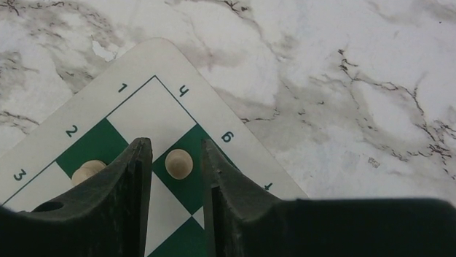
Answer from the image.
object width the white square at pixel (151,117): 0.04 meters
the white square at pixel (151,117) camera distance: 0.18 meters
the beige pawn at pixel (178,161) depth from viewpoint: 0.18 meters
